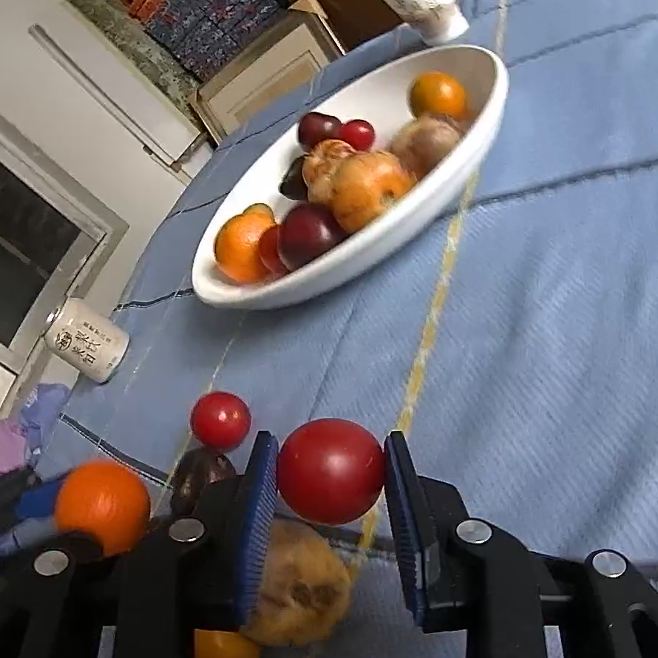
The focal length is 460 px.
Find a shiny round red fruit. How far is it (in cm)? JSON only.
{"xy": [330, 468], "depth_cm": 10.6}
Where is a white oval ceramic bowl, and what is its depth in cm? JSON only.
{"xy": [375, 97], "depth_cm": 35.2}
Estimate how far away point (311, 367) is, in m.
0.230
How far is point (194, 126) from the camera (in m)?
1.605
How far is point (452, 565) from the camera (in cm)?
7.4
